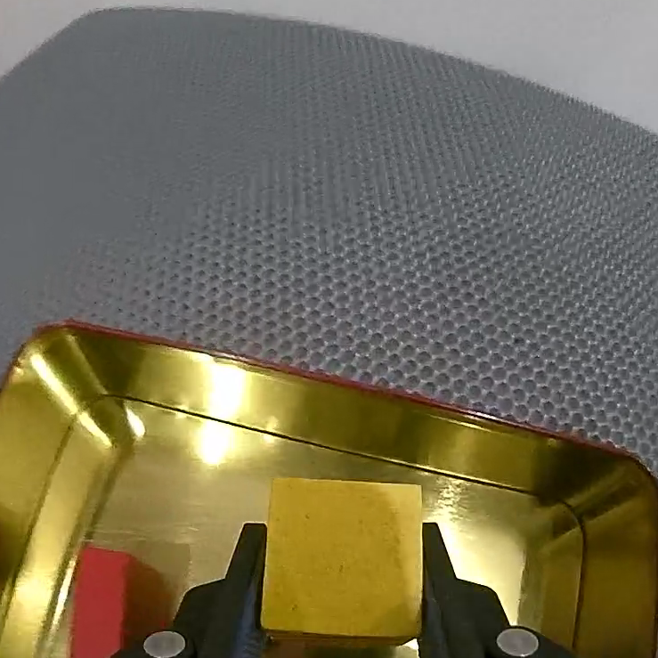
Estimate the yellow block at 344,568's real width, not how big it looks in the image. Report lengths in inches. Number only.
1.2

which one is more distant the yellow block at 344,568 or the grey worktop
grey worktop

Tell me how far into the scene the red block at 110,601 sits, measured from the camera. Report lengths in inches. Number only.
5.3

